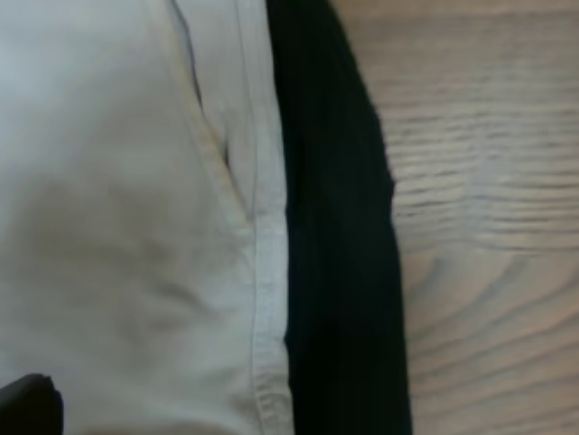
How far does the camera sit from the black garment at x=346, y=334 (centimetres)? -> 20.5
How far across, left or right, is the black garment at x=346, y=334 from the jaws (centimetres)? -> right 0.6
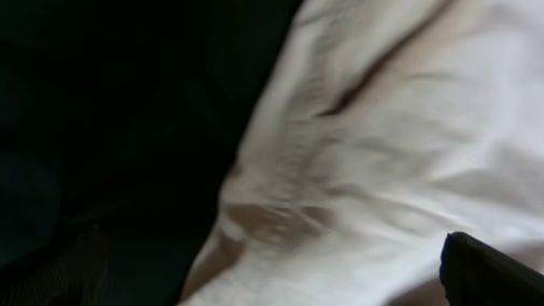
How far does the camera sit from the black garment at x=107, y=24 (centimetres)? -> 16.8
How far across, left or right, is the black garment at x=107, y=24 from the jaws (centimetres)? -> left 8.1
